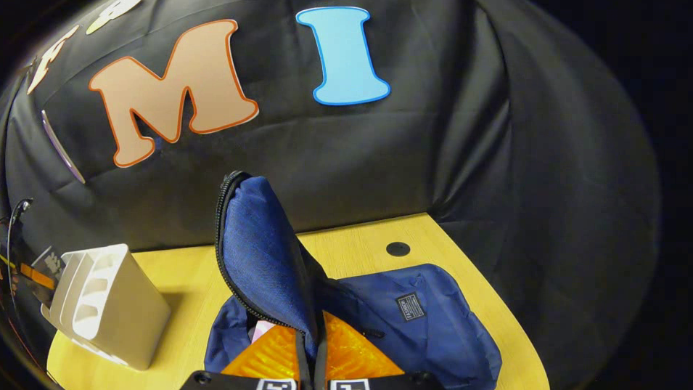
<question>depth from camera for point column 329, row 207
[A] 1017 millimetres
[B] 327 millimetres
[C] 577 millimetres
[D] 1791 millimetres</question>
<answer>C</answer>
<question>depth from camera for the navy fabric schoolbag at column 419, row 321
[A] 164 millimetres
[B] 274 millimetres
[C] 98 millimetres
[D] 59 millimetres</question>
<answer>B</answer>
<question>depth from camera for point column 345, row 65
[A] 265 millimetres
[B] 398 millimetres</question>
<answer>B</answer>
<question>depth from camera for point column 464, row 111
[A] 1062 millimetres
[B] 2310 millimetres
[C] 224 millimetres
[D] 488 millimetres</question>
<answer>D</answer>
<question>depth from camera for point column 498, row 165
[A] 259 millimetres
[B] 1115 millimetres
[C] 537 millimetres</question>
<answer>C</answer>
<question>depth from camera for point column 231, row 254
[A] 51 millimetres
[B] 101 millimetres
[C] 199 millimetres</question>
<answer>B</answer>
